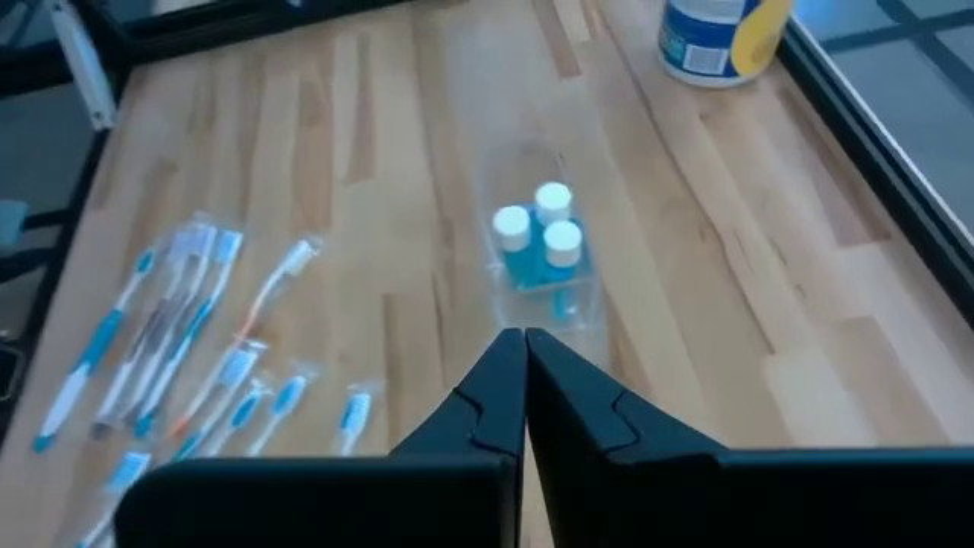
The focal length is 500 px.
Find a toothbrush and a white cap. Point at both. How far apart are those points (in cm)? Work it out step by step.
Toothbrush: at (102, 337), depth ~ 42.6 cm
White cap: at (563, 233), depth ~ 30.7 cm
Offset in the image plane ~ 38.8 cm
Depth offset = 42.6 - 30.7 = 11.9 cm
Distance = sqrt(offset in the image plane**2 + depth offset**2) = sqrt(38.8**2 + 11.9**2) = 40.6 cm
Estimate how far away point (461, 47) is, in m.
0.56
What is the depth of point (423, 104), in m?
0.52
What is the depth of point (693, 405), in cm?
33.7
